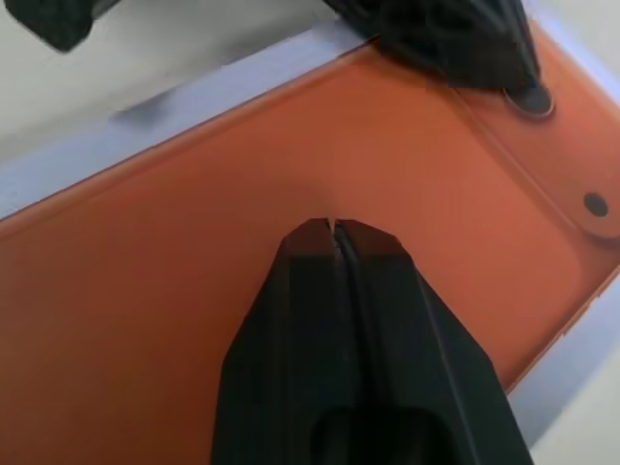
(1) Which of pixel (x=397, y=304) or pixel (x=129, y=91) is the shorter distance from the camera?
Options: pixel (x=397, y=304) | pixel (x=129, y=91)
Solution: pixel (x=397, y=304)
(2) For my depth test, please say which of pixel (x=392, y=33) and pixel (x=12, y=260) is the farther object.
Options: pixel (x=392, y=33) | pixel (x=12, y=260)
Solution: pixel (x=392, y=33)
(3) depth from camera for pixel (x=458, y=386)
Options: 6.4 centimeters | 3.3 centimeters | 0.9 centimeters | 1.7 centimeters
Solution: 6.4 centimeters
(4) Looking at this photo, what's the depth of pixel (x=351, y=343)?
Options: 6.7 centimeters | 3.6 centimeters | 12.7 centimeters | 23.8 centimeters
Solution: 6.7 centimeters
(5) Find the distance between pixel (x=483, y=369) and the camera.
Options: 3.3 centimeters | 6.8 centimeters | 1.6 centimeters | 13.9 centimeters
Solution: 6.8 centimeters
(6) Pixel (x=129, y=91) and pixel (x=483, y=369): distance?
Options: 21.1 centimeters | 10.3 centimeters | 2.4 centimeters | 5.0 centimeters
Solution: 10.3 centimeters
